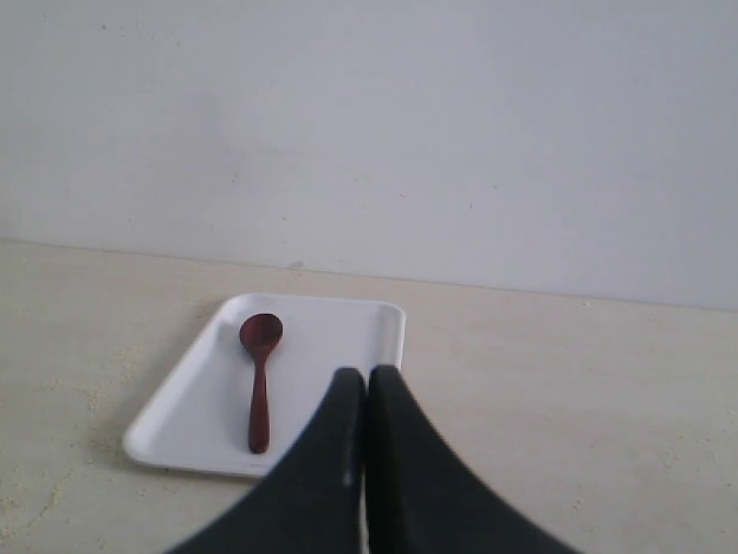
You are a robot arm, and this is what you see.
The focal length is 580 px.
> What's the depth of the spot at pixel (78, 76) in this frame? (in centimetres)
That's 66.1 cm.
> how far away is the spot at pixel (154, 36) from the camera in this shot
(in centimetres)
Depth: 62.2 cm.
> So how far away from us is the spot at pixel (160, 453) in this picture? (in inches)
Somewhere near 17.0 in.
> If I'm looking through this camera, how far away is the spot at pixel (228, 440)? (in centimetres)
That's 44.7 cm.
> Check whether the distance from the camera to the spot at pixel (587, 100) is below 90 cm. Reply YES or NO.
YES
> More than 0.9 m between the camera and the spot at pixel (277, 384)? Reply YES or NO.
NO
